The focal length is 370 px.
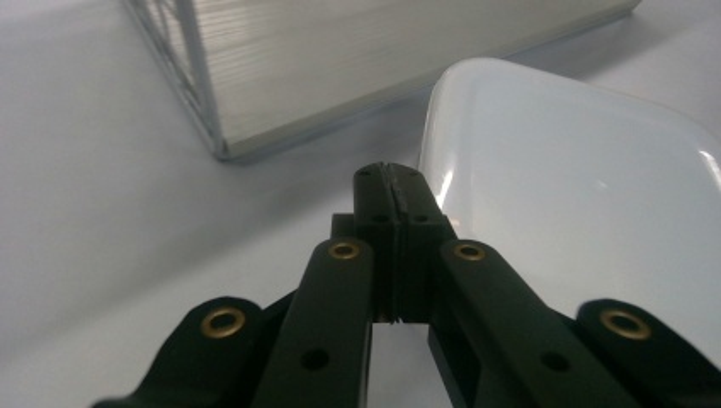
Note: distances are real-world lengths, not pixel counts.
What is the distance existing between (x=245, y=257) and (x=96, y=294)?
56 millimetres

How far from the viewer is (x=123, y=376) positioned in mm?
128

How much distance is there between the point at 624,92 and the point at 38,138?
0.37 m

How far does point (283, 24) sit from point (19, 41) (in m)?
0.14

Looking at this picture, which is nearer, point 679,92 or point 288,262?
point 288,262

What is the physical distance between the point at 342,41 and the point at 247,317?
0.659 feet

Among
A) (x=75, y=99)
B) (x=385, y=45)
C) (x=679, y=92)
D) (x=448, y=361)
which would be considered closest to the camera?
(x=448, y=361)

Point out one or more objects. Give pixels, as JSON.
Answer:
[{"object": "bowl", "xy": [560, 170]}]

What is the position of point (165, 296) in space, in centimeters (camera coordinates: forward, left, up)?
(14.5, 7.7, -3.6)

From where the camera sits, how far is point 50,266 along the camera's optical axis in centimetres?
14.3

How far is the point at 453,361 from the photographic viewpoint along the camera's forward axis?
73mm

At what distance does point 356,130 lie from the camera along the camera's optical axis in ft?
0.69

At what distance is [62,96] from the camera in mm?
185

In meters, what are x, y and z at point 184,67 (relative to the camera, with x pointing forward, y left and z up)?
(0.193, 0.092, 0.072)

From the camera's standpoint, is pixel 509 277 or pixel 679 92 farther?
pixel 679 92

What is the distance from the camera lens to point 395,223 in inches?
3.42

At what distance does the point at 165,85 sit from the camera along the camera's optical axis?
0.660 feet

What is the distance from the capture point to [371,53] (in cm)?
22.3
